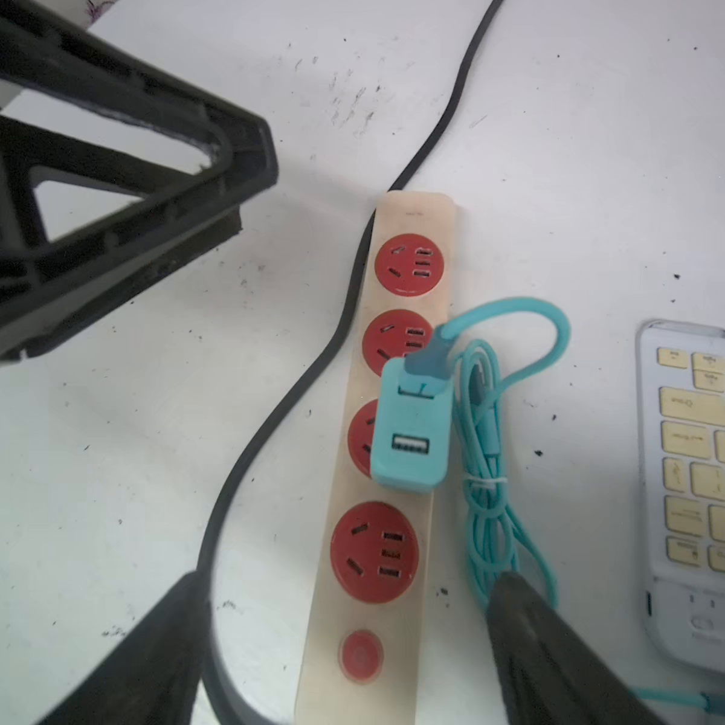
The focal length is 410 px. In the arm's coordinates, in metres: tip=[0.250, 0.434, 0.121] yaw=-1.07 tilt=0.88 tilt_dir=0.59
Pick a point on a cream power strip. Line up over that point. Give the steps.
Cream power strip: at (360, 658)
Going straight down, the gripper lands at: (365, 575)
Error right in the image ≈ -0.002 m
Error up in the image ≈ -0.027 m
Image right, in the arm's axes = (cos(yaw), sin(yaw)) = (cos(-1.07), sin(-1.07)) = (0.480, -0.877)
Image up, in the arm's axes = (-sin(yaw), cos(yaw)) = (0.877, 0.480)
Move = error right × image right + error up × image up = -0.002 × (0.480, -0.877) + (-0.027) × (0.877, 0.480) = (-0.025, -0.011) m
New position = tip + move = (0.250, 0.434) + (-0.025, -0.011) = (0.225, 0.423) m
Length of the move = √((-0.025)² + (-0.011)²) = 0.027 m
Lined up to begin with (within 0.02 m)? 0.027 ≥ 0.02, so no
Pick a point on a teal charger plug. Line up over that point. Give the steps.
Teal charger plug: at (412, 418)
Going straight down, the gripper lands at: (365, 575)
Error right in the image ≈ 0.020 m
Error up in the image ≈ 0.048 m
Image right, in the arm's axes = (cos(yaw), sin(yaw)) = (cos(-1.07), sin(-1.07)) = (0.480, -0.877)
Image up, in the arm's axes = (-sin(yaw), cos(yaw)) = (0.877, 0.480)
Move = error right × image right + error up × image up = 0.020 × (0.480, -0.877) + 0.048 × (0.877, 0.480) = (0.052, 0.005) m
New position = tip + move = (0.250, 0.434) + (0.052, 0.005) = (0.302, 0.439) m
Length of the move = √(0.052² + 0.005²) = 0.052 m
Lined up to begin with (within 0.02 m)? 0.052 ≥ 0.02, so no
